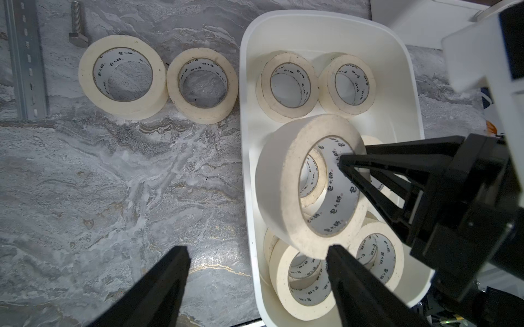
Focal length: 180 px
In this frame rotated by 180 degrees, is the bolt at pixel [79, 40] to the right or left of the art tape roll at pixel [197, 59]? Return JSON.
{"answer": "right"}

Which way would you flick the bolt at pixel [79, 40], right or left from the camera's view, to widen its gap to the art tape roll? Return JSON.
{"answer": "left"}

